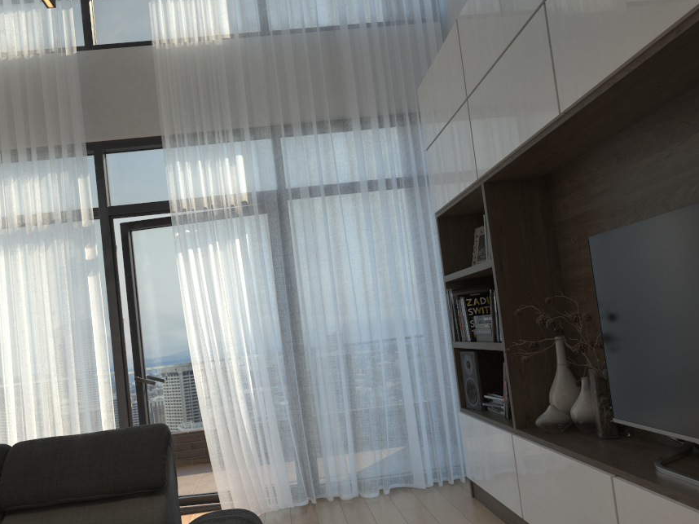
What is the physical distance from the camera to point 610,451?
8.49 feet

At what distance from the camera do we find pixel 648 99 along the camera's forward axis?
2290mm

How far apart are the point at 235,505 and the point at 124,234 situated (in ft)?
6.64

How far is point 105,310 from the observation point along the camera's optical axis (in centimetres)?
476

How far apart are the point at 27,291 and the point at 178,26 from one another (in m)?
1.95

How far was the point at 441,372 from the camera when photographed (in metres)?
4.61

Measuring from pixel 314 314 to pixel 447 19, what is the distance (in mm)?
2166

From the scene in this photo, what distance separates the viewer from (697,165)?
2.25 metres

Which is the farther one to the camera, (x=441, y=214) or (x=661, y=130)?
(x=441, y=214)

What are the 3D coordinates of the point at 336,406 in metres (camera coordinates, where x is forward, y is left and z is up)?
(4.52, 0.08, -0.91)

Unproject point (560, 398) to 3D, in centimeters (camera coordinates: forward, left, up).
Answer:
(316, -92, -60)

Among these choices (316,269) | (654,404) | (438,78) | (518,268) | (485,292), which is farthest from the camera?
(316,269)

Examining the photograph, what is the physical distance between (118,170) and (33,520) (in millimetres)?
2689

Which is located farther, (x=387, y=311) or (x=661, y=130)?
(x=387, y=311)

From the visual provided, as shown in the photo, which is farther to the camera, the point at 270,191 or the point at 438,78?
the point at 270,191

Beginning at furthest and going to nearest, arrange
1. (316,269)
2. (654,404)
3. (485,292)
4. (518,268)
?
(316,269) → (485,292) → (518,268) → (654,404)

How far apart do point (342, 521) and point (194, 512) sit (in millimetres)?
1151

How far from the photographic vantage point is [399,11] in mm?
4897

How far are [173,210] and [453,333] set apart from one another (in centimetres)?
194

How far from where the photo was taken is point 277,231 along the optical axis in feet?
15.2

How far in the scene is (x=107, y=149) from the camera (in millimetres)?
4802

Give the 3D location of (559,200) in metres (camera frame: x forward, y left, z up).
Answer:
(3.33, -0.96, 0.28)

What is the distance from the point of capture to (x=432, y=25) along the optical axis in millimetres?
4840
